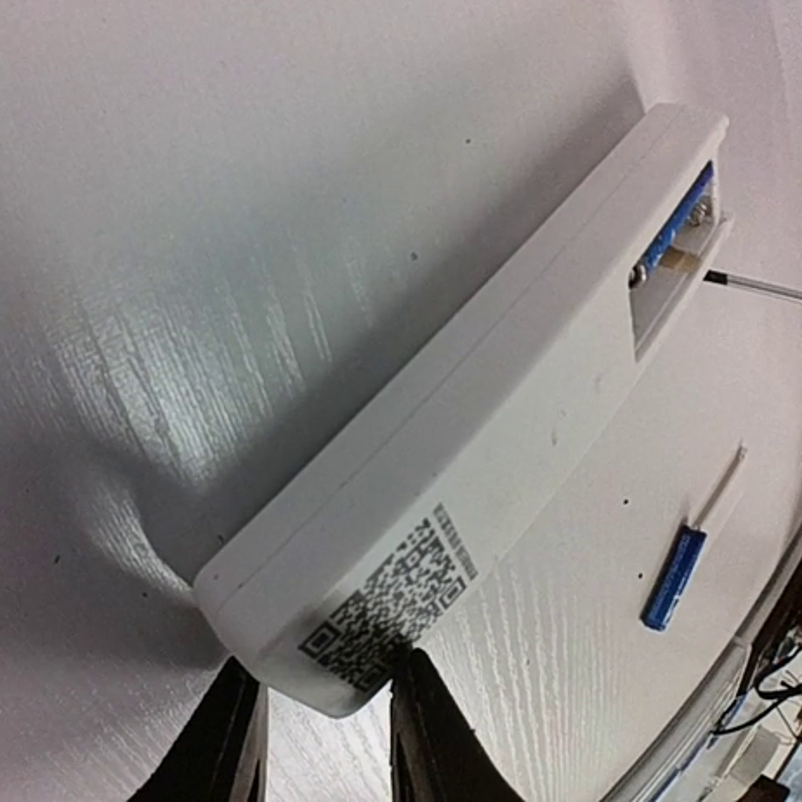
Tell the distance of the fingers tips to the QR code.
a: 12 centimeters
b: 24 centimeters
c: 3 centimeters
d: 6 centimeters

c

